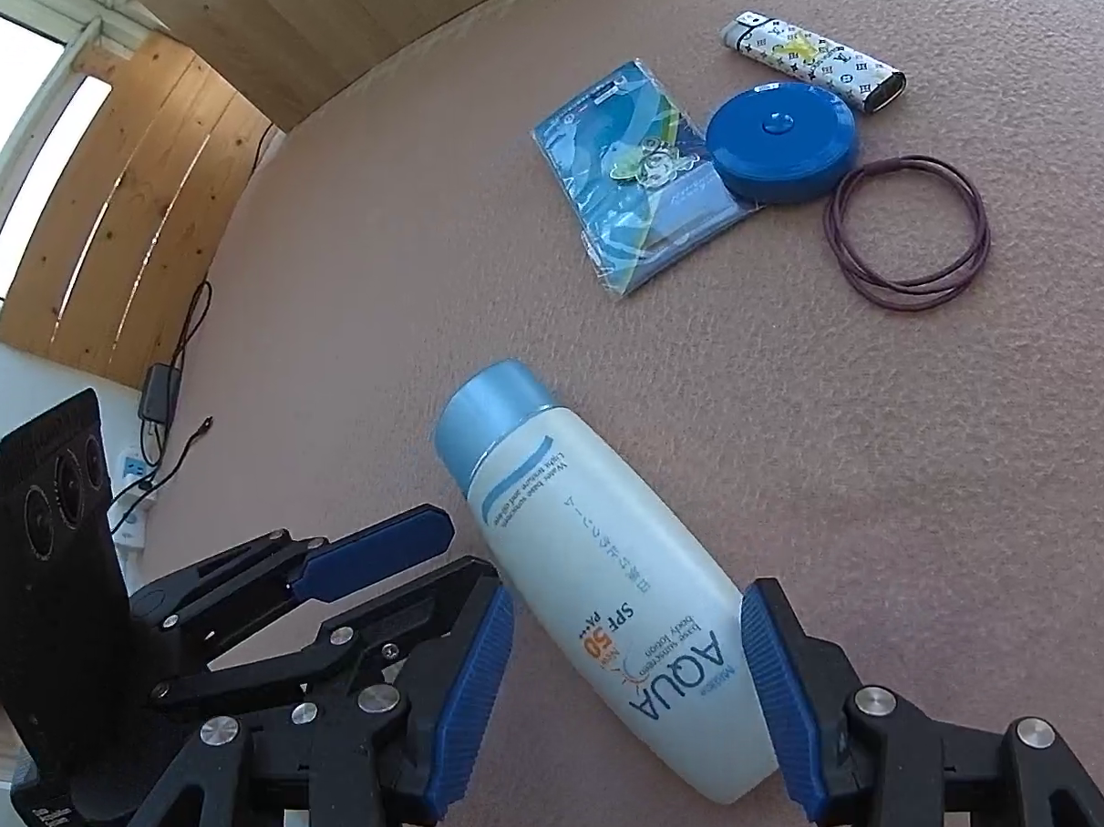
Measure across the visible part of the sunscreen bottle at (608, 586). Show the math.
True size ≈ 4.6 cm
Opposite edges: (550, 637), (682, 523)
Size in the image = √((682 - 550)² + (637 - 523)²) = 174 px
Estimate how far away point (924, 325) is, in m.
0.133
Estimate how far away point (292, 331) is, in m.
0.333
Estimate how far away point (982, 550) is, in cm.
11.4
